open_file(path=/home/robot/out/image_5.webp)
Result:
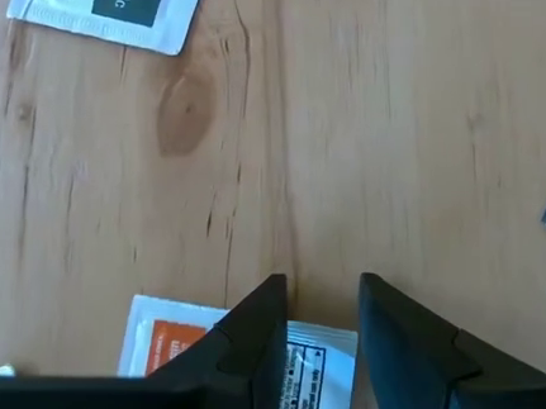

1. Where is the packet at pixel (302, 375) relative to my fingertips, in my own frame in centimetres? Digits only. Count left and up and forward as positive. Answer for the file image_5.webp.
0.7, -1.8, -0.9
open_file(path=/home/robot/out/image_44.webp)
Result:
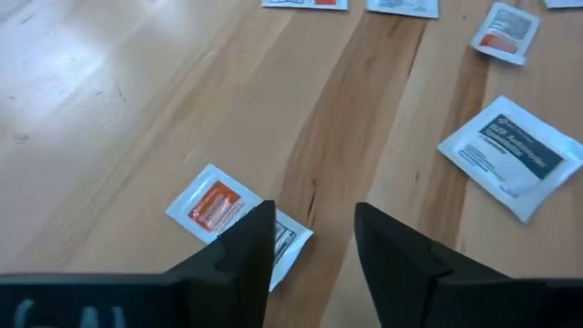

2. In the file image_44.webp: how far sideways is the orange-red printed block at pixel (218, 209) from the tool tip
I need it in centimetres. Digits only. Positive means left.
4.6
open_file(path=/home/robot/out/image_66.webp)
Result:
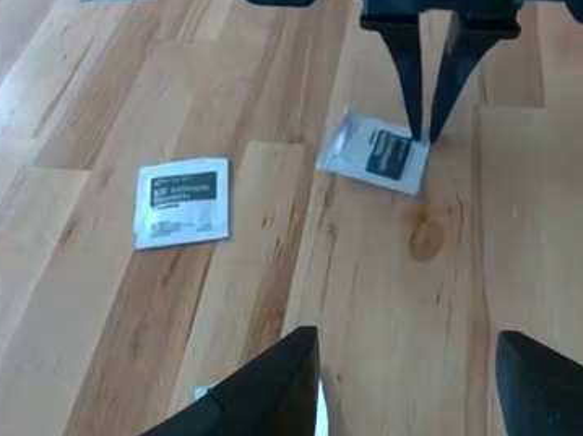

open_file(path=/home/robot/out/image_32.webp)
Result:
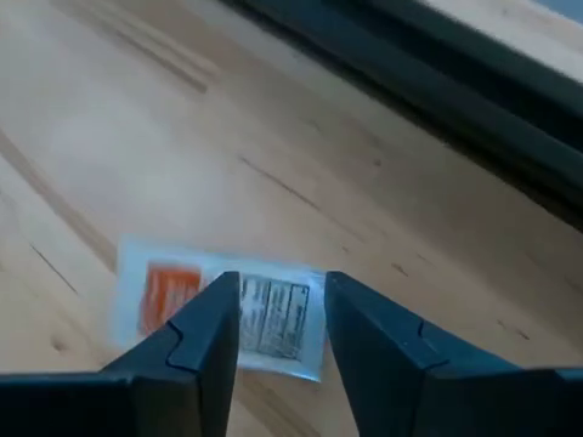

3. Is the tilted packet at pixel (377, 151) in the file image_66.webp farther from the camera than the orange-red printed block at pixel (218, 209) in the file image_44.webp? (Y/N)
Y
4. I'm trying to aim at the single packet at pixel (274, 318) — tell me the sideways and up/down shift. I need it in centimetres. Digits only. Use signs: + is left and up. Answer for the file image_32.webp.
0.4, -1.2
